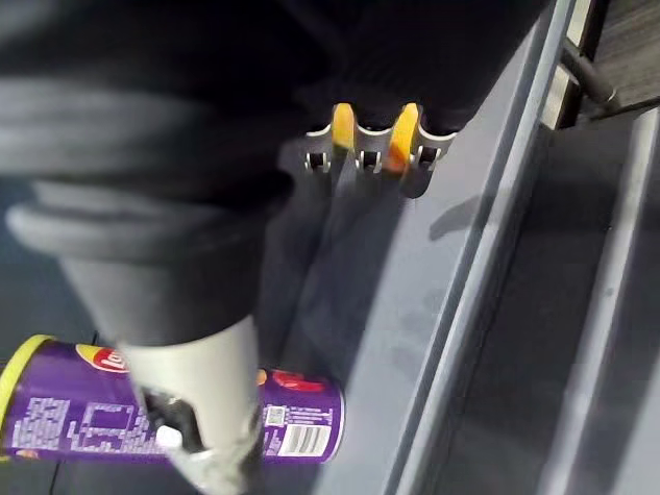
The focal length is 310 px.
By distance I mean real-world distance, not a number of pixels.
(1) Please compute the straight-line distance between pixel (x=357, y=92) and pixel (x=154, y=336).
Solution: Roughly 6.9 centimetres
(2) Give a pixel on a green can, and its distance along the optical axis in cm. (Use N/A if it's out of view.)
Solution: N/A
(3) If I'm looking through this camera, how far away is the can near (x=50, y=416)? (Use N/A if it's out of view.)
Solution: Roughly 14.1 centimetres
(4) Tell me how far into the scene pixel (x=396, y=54) sits, measured from the camera.
Solution: Roughly 6.5 centimetres
